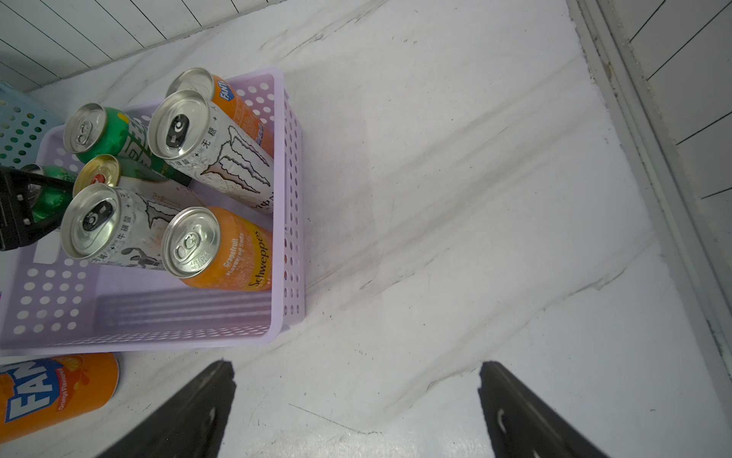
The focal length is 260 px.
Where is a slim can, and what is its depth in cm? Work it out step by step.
Location: (196, 137)
Endpoints: (201, 181), (237, 125)
Size in the image = sqrt((237 - 201)^2 + (181 - 125)^2) = 67 px
Physical size: about 5.2 cm
Depth = focal length * physical size / size in the image = 260 * 5.2 / 67 = 20.2 cm
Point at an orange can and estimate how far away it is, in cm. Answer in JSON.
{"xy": [217, 249], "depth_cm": 19.6}
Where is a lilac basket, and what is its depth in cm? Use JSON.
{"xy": [74, 306], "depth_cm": 33.1}
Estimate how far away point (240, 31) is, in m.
0.42
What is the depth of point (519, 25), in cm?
31.1
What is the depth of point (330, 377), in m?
0.26
